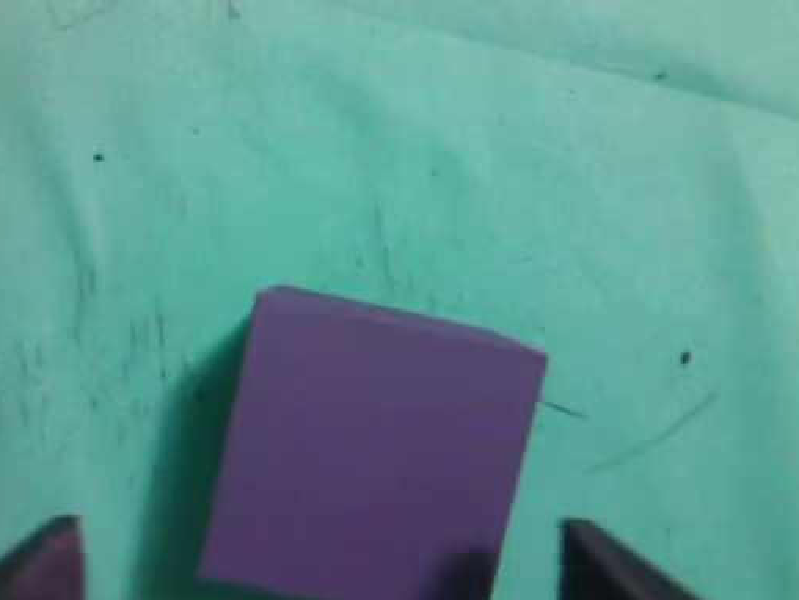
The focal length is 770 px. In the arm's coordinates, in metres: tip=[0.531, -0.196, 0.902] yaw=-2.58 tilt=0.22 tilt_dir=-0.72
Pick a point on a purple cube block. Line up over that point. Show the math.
Purple cube block: at (379, 431)
Where the gripper would land: (319, 462)
Error right in the image ≈ 0.011 m
Error up in the image ≈ 0.006 m
Image right, in the arm's axes = (cos(yaw), sin(yaw)) = (cos(-2.58), sin(-2.58)) = (-0.846, -0.533)
Image up, in the arm's axes = (-sin(yaw), cos(yaw)) = (0.533, -0.846)
Move = error right × image right + error up × image up = 0.011 × (-0.846, -0.533) + 0.006 × (0.533, -0.846) = (-0.006, -0.011) m
New position = tip + move = (0.531, -0.196) + (-0.006, -0.011) = (0.525, -0.207) m
Length of the move = √((-0.006)² + (-0.011)²) = 0.013 m
Lined up before moving (within 0.02 m)? 0.013 < 0.02, so yes
